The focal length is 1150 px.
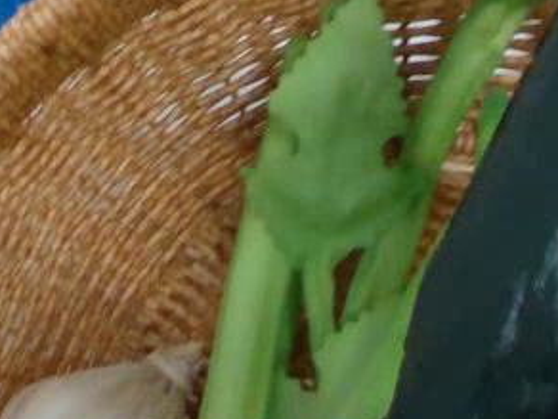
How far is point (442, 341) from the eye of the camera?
0.155 meters

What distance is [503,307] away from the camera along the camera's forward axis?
0.498 ft

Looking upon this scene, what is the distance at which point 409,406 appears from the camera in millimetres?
156

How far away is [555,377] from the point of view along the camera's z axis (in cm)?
15.3

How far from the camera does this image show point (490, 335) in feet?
0.497
